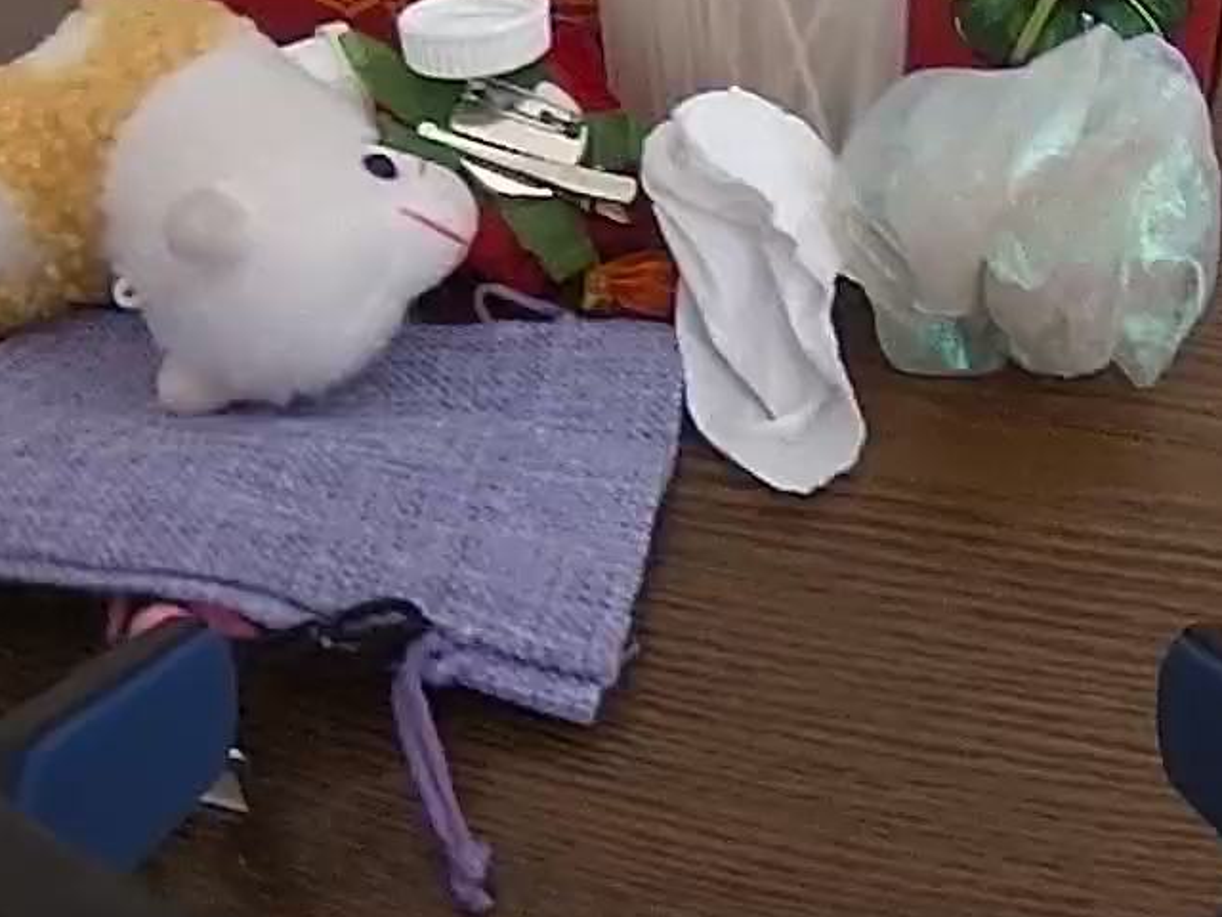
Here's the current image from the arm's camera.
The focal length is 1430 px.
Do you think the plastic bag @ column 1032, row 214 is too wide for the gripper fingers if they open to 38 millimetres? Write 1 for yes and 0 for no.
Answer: 1
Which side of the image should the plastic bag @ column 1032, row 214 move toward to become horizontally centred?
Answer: left
